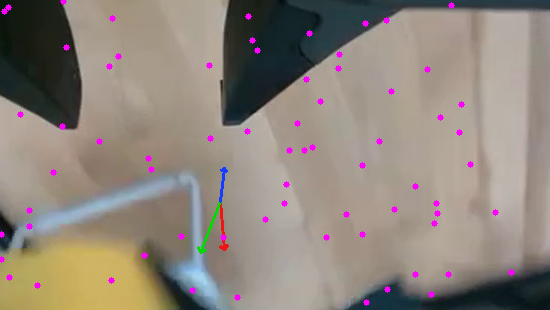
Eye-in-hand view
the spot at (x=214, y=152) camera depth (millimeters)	482
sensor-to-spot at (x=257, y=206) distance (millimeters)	533
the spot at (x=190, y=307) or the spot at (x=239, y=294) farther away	spot at (x=239, y=294)
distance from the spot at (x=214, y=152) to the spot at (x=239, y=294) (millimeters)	227
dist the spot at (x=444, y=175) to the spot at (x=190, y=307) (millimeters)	390
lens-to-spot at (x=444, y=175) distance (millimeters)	545
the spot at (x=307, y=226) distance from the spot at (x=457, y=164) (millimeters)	169
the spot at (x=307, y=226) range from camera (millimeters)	561
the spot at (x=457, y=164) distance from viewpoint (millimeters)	538
